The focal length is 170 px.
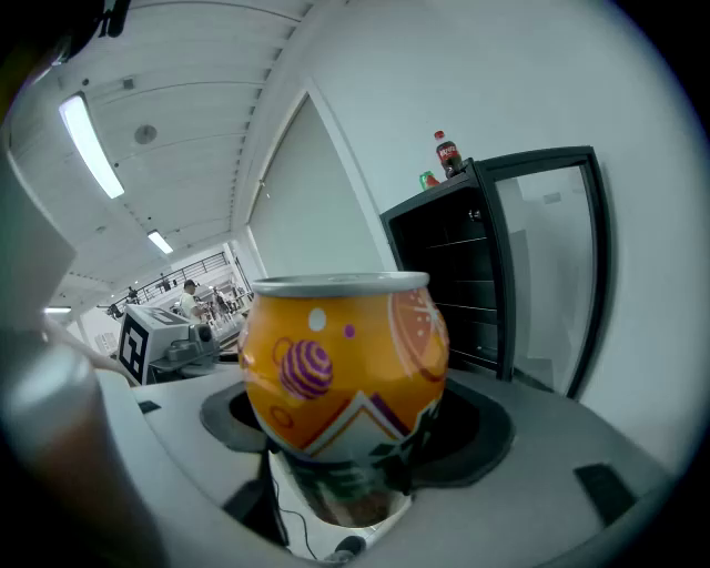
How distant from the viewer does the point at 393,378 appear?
6.0 centimetres

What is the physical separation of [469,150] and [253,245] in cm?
436.4

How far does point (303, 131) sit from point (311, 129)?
14.3 centimetres

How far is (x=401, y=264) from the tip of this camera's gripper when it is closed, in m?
0.571

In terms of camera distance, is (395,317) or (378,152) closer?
(395,317)

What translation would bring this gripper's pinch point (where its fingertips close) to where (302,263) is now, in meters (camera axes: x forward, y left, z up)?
(2.148, 0.724, 0.311)

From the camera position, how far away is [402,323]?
0.220 ft

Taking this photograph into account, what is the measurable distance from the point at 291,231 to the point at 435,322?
233.1cm

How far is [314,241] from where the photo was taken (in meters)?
1.803

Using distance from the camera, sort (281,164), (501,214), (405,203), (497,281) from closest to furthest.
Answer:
(501,214)
(497,281)
(405,203)
(281,164)

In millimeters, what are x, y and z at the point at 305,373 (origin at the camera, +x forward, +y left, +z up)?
(58, 19, -35)

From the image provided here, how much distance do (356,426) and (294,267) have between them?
2.619 meters

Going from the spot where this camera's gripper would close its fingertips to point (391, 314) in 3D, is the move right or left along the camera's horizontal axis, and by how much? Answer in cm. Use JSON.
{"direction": "right", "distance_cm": 2.1}

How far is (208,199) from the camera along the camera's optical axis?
2162 mm

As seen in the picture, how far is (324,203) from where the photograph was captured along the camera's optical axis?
144.9 centimetres

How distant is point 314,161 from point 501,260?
1.629 metres

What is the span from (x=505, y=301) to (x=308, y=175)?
1756 mm

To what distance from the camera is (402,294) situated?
2.72 inches

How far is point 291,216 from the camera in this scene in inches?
78.02

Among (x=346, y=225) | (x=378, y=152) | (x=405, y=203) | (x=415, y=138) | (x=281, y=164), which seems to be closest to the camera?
(x=405, y=203)

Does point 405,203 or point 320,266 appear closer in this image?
point 405,203

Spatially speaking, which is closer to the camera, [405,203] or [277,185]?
[405,203]

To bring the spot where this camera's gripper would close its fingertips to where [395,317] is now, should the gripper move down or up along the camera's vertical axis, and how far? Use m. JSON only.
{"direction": "up", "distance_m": 0.038}

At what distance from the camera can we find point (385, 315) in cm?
6.5

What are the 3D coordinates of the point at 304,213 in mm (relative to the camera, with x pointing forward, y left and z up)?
(1743, 561, 762)

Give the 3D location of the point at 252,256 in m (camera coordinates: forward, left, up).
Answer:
(3.881, 2.628, 0.648)

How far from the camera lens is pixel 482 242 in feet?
1.943
